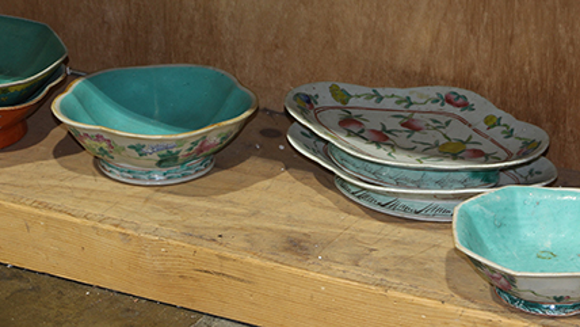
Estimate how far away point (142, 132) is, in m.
1.22
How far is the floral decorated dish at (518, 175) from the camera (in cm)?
106.9
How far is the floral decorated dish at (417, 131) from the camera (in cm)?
116.6
